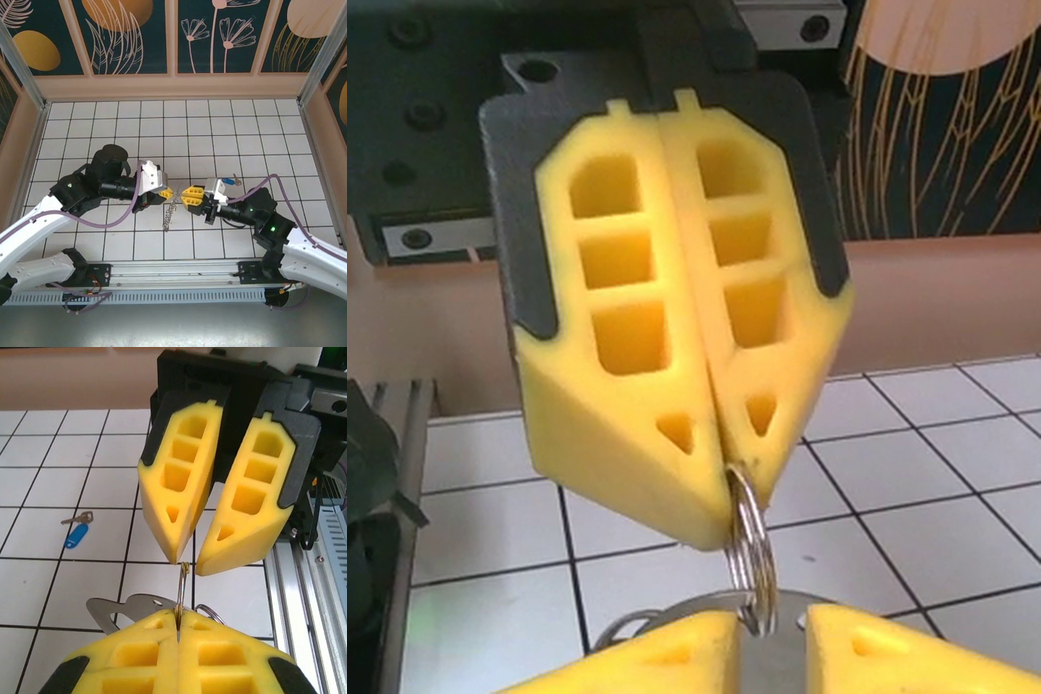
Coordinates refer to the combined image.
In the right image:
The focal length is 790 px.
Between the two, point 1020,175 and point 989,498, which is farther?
point 1020,175

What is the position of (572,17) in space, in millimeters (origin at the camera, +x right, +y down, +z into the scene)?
(-20, -54, 132)

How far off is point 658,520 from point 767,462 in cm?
2.0

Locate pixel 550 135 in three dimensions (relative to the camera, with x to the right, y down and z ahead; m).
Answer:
(-0.021, -0.031, 0.119)

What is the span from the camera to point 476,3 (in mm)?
129

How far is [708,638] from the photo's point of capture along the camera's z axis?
0.080 metres

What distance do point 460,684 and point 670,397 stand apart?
38.1cm

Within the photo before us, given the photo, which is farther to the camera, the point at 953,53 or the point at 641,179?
the point at 953,53

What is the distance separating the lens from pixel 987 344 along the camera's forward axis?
2.862 ft

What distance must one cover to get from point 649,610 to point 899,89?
529mm

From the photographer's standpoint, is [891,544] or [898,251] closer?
[891,544]

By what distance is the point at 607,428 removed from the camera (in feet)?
0.359

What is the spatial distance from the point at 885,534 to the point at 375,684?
0.324 m

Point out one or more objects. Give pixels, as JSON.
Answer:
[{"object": "keyring", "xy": [749, 546]}]

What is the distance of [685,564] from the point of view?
0.514 m

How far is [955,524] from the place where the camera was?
0.549 metres

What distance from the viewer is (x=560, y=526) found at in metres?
0.550

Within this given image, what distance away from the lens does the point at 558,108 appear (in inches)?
4.81
